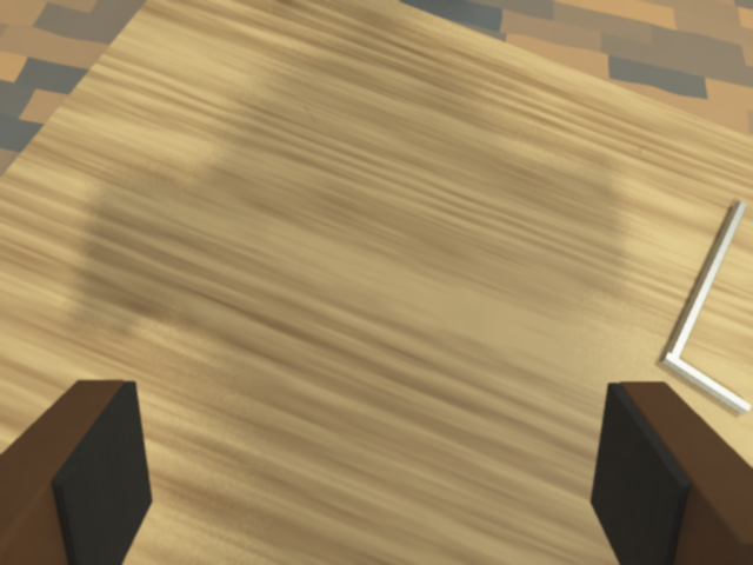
<question>to reach the hex key do the jaws go right? Answer yes or no.</question>
<answer>yes</answer>
<question>What left/right and up/down correction puts the spot at <591, 40> dead ahead of the jaws, in cm? Leave out the unit. Use signs: + is left and up.</question>
<answer>-8.3, 5.8</answer>
<question>The spot at <367, 34> — how much sideways and how much up or down to line up, in cm? Leave out the unit. Use signs: + is left and up.</question>
<answer>0.2, 6.0</answer>
<question>From the fingertips, how far forward (along the gripper axis) is the spot at <367, 34>, in cm? Leave out the unit.</question>
<answer>15.9</answer>
